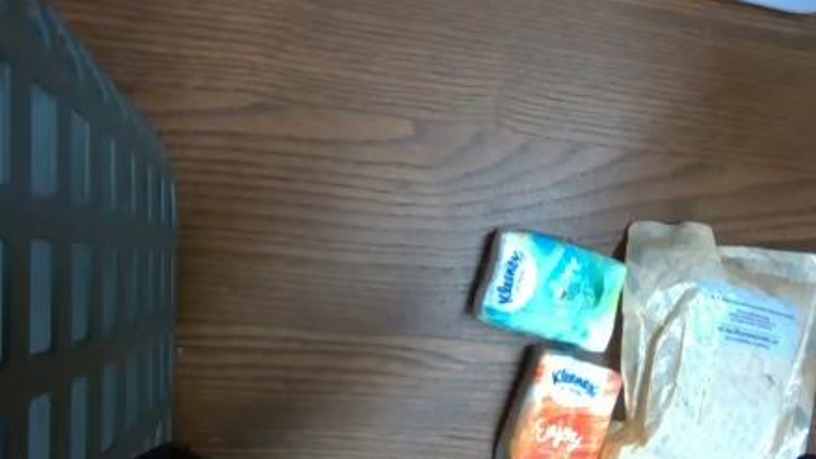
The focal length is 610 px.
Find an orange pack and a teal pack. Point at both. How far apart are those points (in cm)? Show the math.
Orange pack: at (554, 432), depth ≈ 33.1 cm
Teal pack: at (554, 283), depth ≈ 32.8 cm
Gap in the image plane ≈ 8.2 cm
Depth gap = 33.1 − 32.8 = 0.3 cm
Distance = √(gap in the image plane² + depth gap²) = √(8.2² + 0.3²) = 8.2 cm
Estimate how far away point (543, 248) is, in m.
0.328
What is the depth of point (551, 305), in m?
0.328
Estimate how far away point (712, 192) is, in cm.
37.9
